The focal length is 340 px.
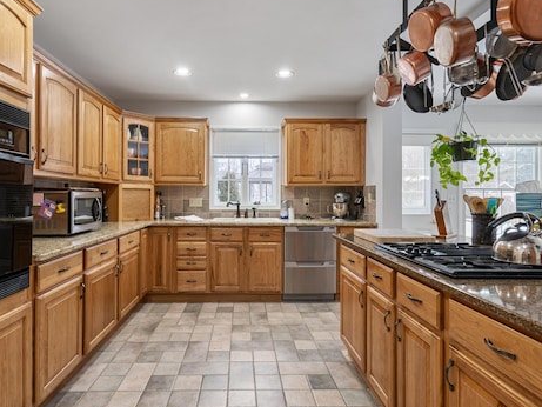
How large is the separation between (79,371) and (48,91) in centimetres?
194

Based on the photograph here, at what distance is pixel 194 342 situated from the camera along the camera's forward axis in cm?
274

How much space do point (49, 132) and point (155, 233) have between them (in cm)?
169

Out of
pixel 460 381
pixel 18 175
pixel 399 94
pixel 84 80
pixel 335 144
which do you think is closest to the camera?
pixel 460 381

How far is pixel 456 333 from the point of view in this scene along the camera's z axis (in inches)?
47.7

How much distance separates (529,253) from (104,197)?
364 centimetres

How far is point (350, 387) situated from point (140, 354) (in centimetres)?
151

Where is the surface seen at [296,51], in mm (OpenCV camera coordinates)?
(211, -1303, 2893)

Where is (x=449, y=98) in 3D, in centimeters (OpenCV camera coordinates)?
(110, -66, 219)

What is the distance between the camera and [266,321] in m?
3.27

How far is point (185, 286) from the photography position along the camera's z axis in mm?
3732

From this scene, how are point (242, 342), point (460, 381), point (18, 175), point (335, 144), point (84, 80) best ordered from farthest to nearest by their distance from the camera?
point (335, 144)
point (84, 80)
point (242, 342)
point (18, 175)
point (460, 381)

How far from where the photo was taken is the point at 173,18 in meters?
2.28

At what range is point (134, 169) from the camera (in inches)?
150

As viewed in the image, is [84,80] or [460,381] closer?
[460,381]

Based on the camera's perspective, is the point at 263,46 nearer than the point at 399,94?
No

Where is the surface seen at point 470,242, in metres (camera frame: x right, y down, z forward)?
(1.20, 0.24, 2.18)

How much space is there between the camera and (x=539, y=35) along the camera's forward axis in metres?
1.13

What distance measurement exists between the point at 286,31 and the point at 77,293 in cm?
234

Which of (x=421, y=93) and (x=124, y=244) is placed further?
(x=124, y=244)

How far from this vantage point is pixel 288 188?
179 inches

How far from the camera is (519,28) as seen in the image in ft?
3.67

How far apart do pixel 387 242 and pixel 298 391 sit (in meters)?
1.07
